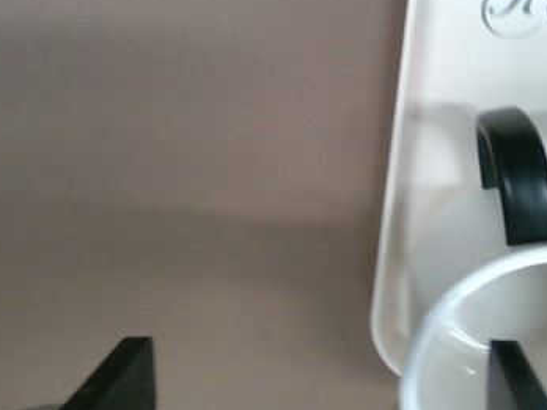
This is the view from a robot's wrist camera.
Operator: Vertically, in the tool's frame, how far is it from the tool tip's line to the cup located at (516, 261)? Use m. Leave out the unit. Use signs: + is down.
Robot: -0.029
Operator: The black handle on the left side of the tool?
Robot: no
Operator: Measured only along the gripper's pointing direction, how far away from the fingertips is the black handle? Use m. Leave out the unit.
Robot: 0.025
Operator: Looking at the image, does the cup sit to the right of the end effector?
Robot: yes
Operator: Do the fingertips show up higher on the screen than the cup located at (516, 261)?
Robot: no
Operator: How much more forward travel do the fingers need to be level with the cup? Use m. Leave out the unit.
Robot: 0.012
